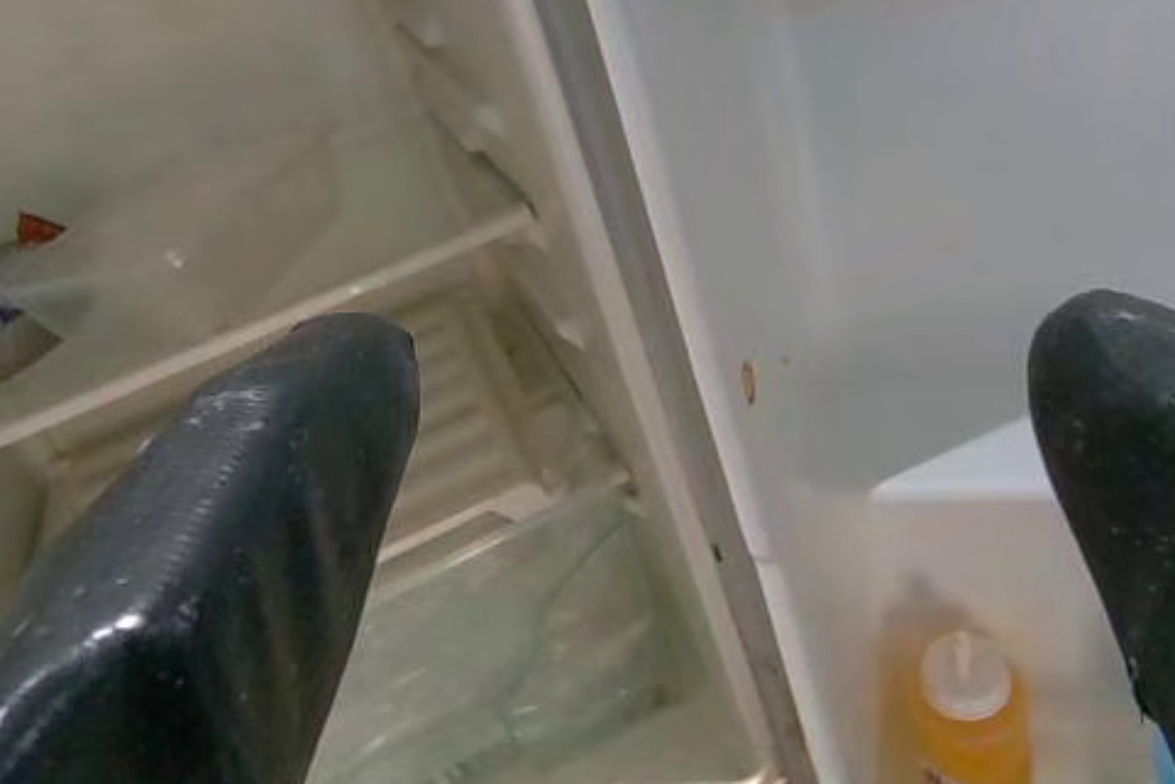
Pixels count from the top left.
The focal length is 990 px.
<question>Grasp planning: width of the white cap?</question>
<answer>1.5 inches</answer>
